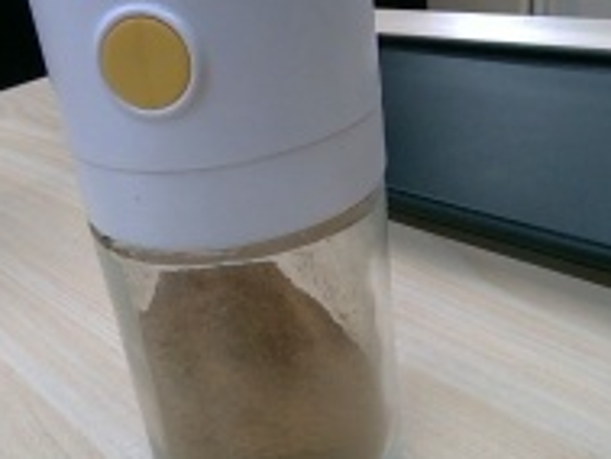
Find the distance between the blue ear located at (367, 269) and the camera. I can't tell, because I don't see any blue ear.
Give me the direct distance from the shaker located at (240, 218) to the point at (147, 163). Going straight from the shaker located at (240, 218) to the point at (147, 163) covers 19 mm.
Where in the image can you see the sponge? I can't tell, because I don't see any sponge.
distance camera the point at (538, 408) From the viewpoint of this photo, the point at (538, 408) is 209 mm away.
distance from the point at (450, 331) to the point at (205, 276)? In the real scene, the point at (450, 331) and the point at (205, 276) are separated by 132 mm, point to point.
